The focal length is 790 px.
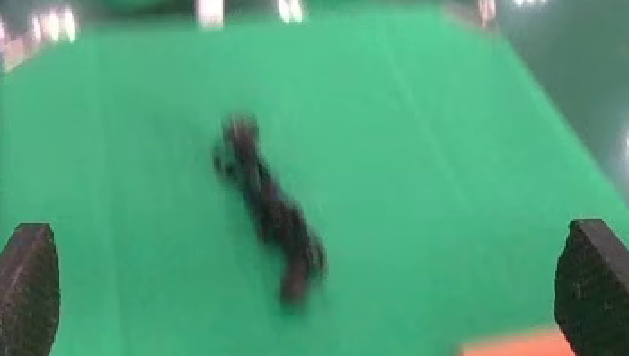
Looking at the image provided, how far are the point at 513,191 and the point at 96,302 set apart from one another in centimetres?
36.8

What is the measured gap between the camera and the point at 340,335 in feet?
1.87

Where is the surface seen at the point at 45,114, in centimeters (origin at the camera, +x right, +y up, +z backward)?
(-24.8, 5.9, -70.8)

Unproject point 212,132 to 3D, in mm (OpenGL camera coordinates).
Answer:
(-94, 41, -713)

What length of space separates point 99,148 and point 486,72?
40.3 cm

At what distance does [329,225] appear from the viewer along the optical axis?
0.64m

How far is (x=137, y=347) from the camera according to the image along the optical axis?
1.770ft

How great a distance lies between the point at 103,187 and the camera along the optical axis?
2.123ft

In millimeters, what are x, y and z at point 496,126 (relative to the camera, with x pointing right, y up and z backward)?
(172, 48, -763)

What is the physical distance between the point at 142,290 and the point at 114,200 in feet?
0.32

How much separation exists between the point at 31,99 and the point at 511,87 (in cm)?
47.3

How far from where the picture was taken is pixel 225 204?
64.9 centimetres

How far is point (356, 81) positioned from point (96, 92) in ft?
0.83

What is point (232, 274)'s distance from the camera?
59.8 centimetres

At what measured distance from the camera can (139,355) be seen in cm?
53.5

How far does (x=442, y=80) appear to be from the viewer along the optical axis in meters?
0.81

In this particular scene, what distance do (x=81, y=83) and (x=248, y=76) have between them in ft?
0.53

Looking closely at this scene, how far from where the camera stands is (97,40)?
79.9 centimetres
